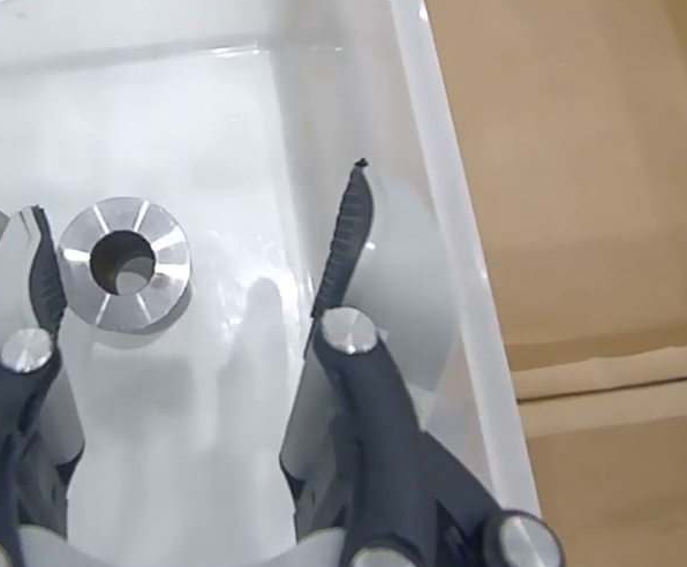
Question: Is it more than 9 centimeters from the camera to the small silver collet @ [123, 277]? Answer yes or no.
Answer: yes

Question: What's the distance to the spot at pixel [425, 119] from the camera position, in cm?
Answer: about 11.9 centimeters

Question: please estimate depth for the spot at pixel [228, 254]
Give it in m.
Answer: about 0.203 meters

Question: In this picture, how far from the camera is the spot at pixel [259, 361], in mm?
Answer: about 202 millimeters

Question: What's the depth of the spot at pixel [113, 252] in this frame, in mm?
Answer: about 150 millimeters

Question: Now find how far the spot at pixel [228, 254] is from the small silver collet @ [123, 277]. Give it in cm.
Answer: about 5.4 centimeters

